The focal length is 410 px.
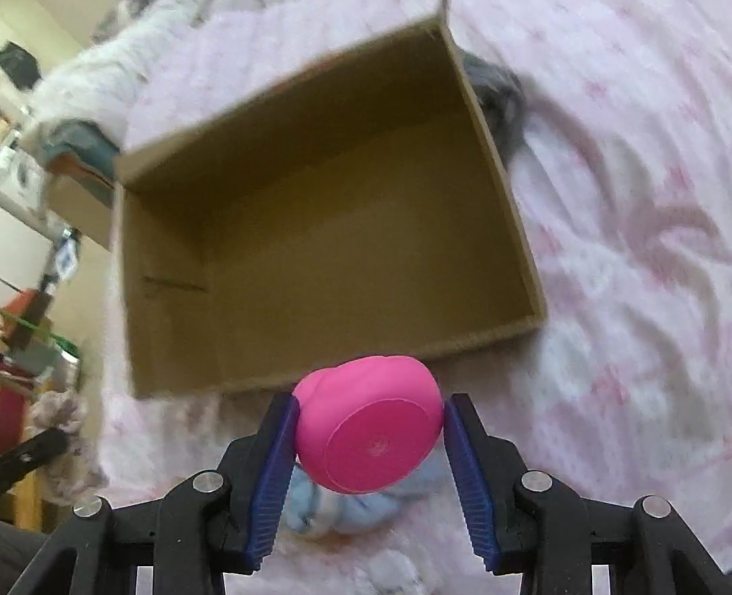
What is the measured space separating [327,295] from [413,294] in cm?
7.1

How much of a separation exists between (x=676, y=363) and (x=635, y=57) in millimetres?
314

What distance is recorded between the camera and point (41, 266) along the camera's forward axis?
2.15 m

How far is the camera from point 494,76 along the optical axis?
0.30 metres

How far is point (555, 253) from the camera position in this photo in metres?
0.27

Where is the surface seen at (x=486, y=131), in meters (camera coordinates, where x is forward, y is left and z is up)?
(0.193, -0.061, 0.085)

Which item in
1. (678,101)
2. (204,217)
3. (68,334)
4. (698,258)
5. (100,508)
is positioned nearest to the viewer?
(100,508)

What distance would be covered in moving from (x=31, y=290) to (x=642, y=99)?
2007mm

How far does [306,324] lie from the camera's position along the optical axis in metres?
0.33

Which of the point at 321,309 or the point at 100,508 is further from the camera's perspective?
the point at 321,309

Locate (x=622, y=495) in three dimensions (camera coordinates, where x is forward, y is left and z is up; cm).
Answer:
(18.0, -14.5, -11.2)

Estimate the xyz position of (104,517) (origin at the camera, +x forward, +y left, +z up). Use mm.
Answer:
(62, 53, -44)

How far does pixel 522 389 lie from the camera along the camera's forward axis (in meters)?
0.23

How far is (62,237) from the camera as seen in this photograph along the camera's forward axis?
2196mm

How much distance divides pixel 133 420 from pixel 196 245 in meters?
0.20

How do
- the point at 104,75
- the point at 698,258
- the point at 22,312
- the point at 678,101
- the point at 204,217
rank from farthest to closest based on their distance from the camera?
the point at 22,312 > the point at 104,75 > the point at 204,217 > the point at 678,101 > the point at 698,258

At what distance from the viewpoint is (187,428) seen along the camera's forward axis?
0.33 meters

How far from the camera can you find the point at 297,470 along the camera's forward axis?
0.732ft

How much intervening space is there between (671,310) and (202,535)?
0.26 meters

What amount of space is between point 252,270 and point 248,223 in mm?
45

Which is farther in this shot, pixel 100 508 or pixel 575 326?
pixel 575 326

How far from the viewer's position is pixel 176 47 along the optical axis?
73.1 centimetres

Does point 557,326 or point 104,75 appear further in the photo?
point 104,75
